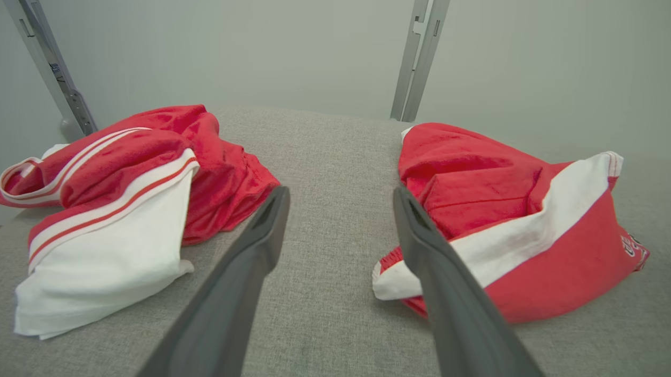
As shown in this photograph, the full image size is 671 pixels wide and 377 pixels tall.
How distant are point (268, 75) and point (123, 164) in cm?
61.6

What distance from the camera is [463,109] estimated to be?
0.730 m

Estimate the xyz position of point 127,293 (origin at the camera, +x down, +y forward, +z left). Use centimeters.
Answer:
(6.5, 15.5, 12.7)

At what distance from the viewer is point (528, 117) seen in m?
0.727

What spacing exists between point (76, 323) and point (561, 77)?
97.9 centimetres

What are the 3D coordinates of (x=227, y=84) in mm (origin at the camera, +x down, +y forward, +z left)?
(-302, 737, 313)

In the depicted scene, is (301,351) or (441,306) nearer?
(441,306)

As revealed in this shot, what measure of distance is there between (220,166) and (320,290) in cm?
12.5

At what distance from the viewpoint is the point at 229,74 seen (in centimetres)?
71.9

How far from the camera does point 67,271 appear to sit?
0.157 metres

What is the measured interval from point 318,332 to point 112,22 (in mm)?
928

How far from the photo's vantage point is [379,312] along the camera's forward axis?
0.188 m

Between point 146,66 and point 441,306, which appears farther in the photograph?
point 146,66

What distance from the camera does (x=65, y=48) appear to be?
693mm

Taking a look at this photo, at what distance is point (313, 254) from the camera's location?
8.52 inches

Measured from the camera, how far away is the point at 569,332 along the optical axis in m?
0.185

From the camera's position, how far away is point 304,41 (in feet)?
2.148

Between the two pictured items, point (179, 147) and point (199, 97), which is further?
point (199, 97)

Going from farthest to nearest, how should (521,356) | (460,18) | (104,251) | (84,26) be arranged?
(84,26) → (460,18) → (104,251) → (521,356)

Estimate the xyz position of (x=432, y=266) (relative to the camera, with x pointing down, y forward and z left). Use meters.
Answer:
(0.022, 0.073, -0.027)

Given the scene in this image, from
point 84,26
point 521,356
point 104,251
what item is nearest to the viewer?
point 521,356

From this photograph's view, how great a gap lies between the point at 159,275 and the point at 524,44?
83.9 centimetres

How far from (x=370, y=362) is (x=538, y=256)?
0.451ft
